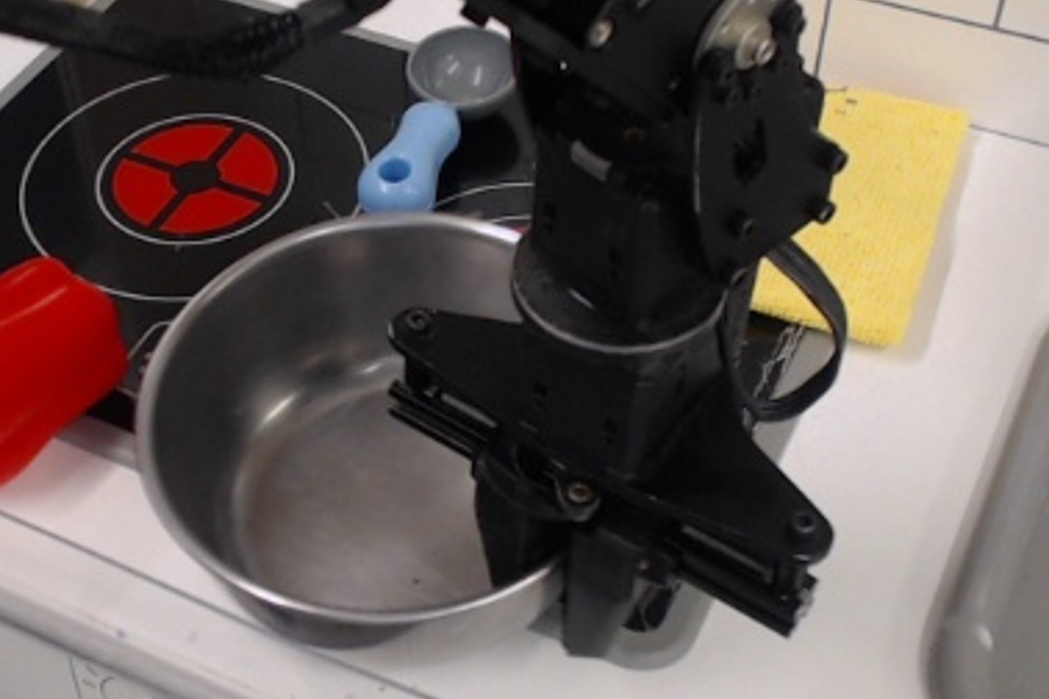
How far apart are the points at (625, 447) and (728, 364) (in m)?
0.04
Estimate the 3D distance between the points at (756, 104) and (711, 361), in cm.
8.8
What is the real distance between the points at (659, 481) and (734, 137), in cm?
9.2
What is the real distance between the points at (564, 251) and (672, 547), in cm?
7.8
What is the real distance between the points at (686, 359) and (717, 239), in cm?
4.8
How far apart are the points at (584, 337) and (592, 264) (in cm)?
1.3
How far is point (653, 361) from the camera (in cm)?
31.1
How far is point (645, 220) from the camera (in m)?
0.28
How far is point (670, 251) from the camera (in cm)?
29.4
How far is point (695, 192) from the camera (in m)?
0.27
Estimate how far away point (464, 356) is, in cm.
36.0
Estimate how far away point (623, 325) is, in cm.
30.4
